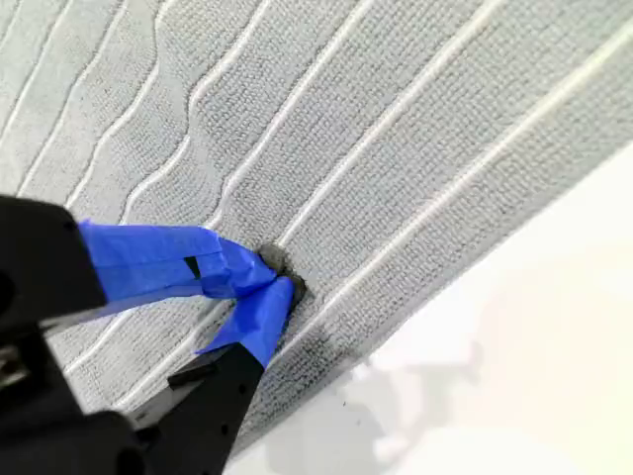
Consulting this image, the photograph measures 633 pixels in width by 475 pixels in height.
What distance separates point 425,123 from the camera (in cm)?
12.3

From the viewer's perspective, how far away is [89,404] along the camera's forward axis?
191mm

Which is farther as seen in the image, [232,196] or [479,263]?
[232,196]

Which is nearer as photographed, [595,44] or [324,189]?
[595,44]

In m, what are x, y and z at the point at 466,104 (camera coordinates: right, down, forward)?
(0.039, -0.035, 0.119)

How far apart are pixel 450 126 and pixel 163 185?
10.5 cm

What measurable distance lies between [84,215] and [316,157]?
110 mm

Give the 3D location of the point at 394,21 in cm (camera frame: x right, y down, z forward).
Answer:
(2.1, -6.0, 12.5)

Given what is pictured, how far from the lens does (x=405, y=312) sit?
13.1 cm

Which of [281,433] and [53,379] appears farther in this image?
[281,433]

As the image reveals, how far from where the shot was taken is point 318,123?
0.137 meters

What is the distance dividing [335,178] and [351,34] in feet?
0.137

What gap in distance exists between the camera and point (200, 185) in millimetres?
160

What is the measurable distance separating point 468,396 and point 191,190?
0.113m

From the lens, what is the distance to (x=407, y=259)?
0.419 ft

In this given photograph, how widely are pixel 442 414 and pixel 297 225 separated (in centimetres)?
7.1

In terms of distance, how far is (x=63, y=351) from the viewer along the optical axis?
0.193 metres

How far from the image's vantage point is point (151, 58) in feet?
0.537

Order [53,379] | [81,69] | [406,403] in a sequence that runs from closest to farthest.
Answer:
[53,379], [406,403], [81,69]

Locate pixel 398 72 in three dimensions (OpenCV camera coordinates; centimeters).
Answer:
(2.2, -4.6, 12.6)

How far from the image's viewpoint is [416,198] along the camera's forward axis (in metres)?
0.125

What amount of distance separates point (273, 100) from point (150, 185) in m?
0.061

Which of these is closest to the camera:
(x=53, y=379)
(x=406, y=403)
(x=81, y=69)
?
(x=53, y=379)
